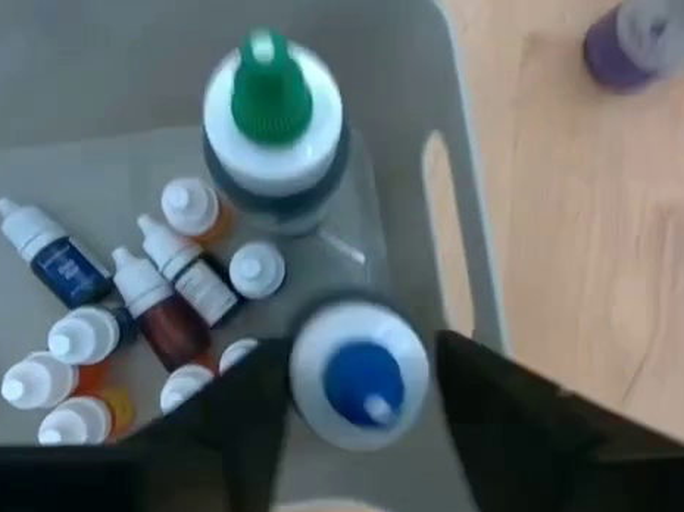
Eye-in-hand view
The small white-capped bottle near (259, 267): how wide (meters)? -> 0.019 meters
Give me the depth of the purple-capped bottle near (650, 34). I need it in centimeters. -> 16.8 centimeters
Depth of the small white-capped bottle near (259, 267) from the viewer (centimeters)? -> 16.0 centimeters
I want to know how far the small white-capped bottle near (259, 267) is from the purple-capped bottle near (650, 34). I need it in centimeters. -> 16.2 centimeters
